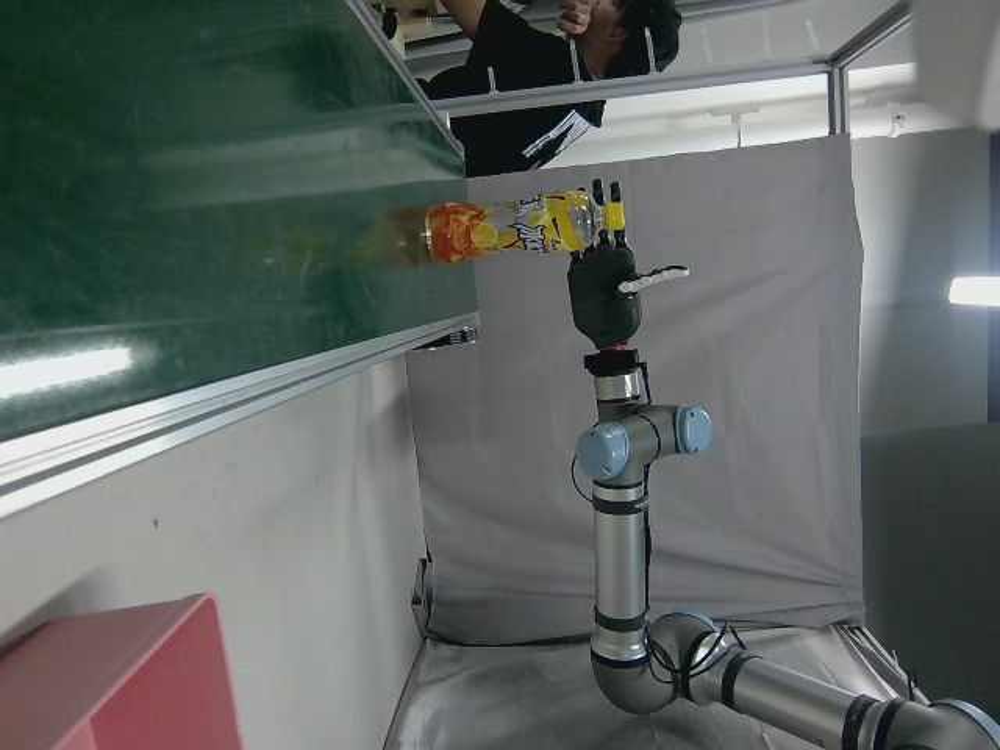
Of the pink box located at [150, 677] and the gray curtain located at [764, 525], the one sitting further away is the gray curtain.
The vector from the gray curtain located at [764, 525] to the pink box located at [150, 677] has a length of 1299 mm.
